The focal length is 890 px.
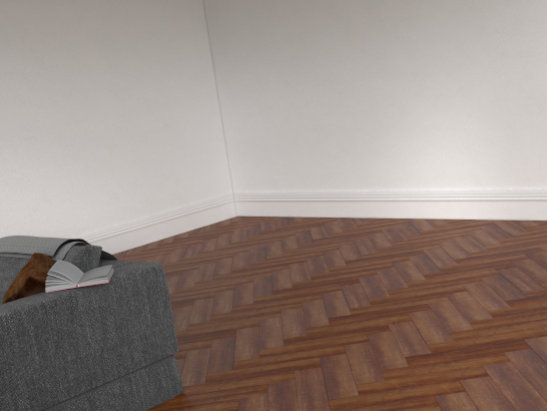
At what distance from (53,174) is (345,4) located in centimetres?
298

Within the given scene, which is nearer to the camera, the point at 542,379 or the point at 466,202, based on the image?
the point at 542,379

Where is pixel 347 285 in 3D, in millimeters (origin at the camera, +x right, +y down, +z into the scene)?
(481, 520, 5844)

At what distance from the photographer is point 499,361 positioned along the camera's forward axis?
4.09 meters

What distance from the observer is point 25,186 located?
760 centimetres

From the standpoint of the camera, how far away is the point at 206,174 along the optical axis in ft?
29.8

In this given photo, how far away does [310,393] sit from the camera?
404 centimetres

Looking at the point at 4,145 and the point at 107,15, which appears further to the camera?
the point at 107,15

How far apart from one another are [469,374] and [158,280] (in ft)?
4.84

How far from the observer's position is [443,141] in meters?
7.40

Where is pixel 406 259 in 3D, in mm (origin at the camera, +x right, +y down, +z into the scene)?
(937, 377, 6318)

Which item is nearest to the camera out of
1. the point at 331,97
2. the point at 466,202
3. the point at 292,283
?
the point at 292,283

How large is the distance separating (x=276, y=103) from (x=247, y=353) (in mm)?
4281

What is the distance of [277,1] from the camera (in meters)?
8.34

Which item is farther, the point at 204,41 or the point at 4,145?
the point at 204,41

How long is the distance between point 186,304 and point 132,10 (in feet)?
11.8

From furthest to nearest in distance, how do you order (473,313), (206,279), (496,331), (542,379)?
1. (206,279)
2. (473,313)
3. (496,331)
4. (542,379)

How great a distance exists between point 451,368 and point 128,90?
16.9 ft

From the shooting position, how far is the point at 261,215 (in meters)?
9.07

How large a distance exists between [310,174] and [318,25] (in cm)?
142

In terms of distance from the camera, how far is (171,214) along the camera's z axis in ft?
28.6

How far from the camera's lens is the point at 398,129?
7.69 metres

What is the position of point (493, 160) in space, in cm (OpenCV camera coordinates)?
(175, -36, 711)
